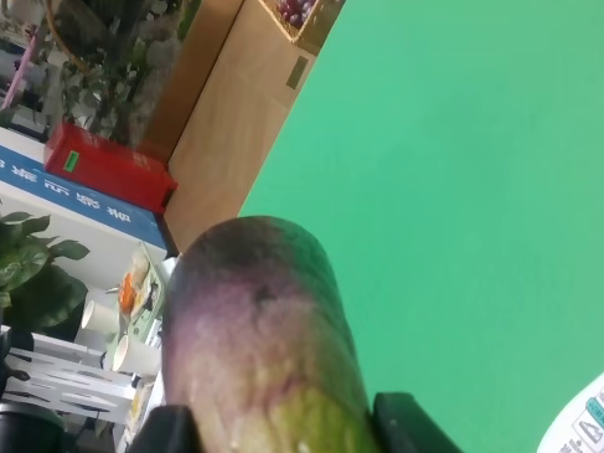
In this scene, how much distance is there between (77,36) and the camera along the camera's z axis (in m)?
3.540

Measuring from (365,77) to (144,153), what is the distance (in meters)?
2.735

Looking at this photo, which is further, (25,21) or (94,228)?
(25,21)

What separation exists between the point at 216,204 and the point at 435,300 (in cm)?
216.3

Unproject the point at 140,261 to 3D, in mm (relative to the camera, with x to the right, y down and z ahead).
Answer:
(-354, 76, 1627)

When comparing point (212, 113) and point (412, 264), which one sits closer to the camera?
point (412, 264)

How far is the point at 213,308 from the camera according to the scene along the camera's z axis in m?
0.123

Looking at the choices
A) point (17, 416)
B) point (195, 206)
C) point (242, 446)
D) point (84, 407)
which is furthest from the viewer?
point (195, 206)

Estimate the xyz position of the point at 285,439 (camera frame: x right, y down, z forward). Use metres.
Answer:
(-0.002, 0.027, 0.096)

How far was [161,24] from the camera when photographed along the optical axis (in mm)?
3544

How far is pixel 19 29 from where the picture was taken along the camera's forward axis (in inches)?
145.39

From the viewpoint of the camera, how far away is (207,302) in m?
0.126

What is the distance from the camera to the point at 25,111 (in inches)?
145.83

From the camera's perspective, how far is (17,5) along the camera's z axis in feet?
11.748

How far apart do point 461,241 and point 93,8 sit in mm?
3403

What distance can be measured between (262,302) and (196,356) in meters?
0.014

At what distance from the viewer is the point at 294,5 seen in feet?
4.322

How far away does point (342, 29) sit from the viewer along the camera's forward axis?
701 mm

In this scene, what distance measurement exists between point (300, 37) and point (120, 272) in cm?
148.0

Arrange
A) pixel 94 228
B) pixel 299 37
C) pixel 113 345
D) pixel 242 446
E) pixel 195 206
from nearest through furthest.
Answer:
1. pixel 242 446
2. pixel 299 37
3. pixel 113 345
4. pixel 94 228
5. pixel 195 206

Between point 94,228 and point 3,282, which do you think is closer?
point 3,282

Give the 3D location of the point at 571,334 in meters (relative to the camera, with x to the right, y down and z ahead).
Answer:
(0.127, 0.051, 0.361)

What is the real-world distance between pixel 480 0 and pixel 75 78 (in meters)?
3.363
